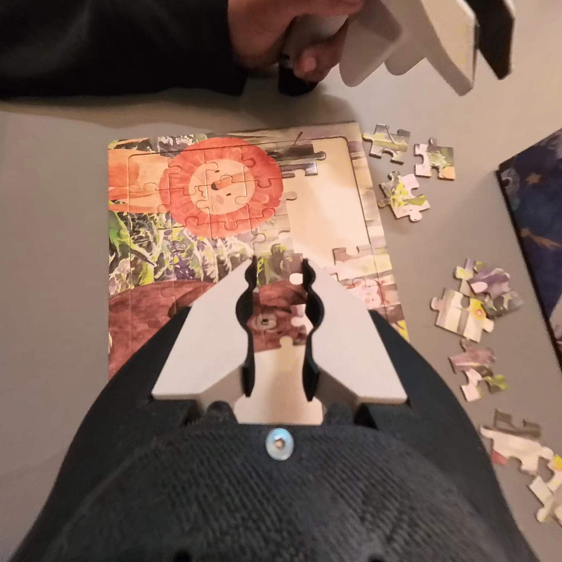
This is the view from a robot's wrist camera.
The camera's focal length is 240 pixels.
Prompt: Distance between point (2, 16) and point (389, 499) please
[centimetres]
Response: Roughly 33.9 centimetres

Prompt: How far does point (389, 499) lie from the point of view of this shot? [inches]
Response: Roughly 1.7 inches

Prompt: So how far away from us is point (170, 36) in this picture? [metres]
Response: Roughly 0.174 metres

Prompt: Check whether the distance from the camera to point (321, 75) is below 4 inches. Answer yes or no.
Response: No

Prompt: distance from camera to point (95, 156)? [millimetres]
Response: Roughly 199 millimetres

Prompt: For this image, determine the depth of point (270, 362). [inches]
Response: Roughly 6.7 inches

